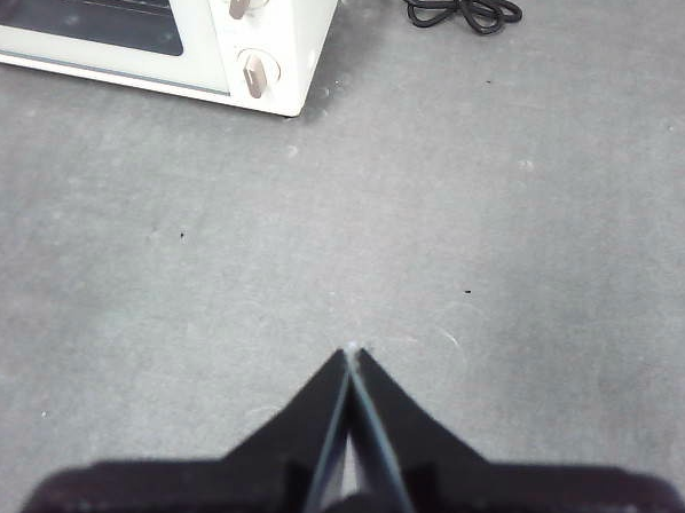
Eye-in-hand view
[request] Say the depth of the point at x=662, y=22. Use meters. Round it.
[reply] ~0.59 meters
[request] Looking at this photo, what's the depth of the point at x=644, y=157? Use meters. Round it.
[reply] ~0.49 meters
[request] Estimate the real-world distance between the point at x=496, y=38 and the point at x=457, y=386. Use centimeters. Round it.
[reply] ~39 centimeters
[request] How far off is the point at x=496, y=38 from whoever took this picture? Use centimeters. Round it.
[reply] ~57 centimeters
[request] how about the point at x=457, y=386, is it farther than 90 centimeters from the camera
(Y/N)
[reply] N
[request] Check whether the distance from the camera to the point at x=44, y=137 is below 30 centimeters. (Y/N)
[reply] N
